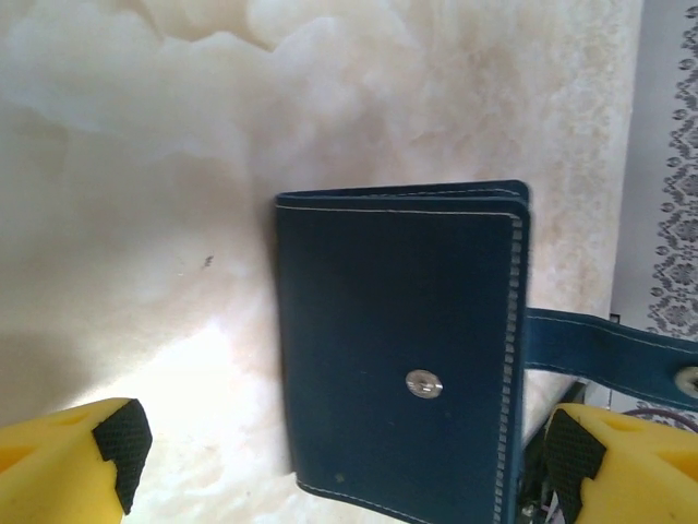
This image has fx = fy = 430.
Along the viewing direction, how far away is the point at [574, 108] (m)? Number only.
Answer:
0.357
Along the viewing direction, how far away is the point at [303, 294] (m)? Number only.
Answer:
0.135
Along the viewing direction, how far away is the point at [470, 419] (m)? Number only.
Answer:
0.121
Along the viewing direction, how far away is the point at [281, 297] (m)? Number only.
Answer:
0.140
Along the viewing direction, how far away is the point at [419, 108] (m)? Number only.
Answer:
0.191
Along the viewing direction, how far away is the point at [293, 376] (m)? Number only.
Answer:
0.145
